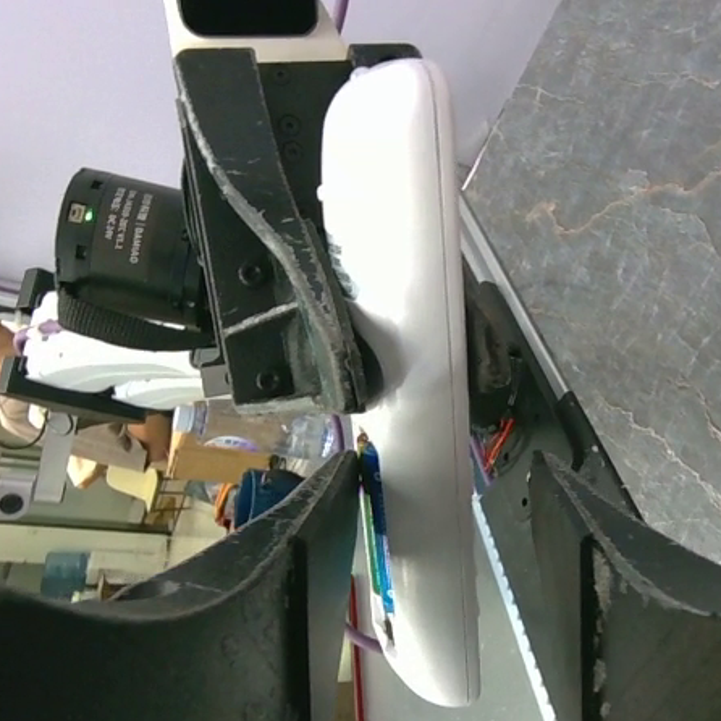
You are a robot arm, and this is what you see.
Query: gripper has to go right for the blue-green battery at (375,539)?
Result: No.
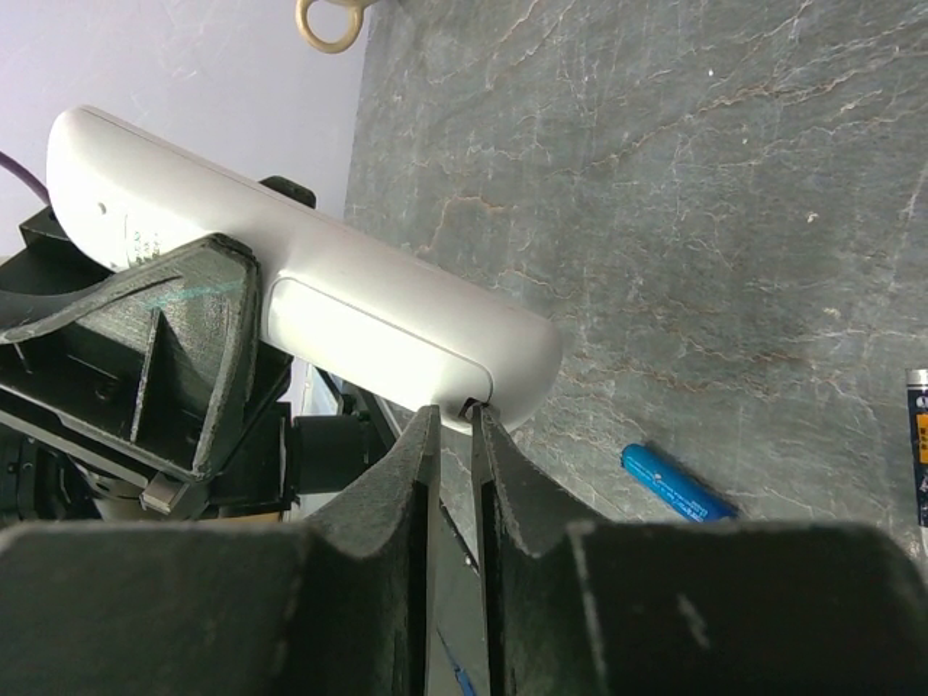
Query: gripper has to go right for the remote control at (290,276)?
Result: No.
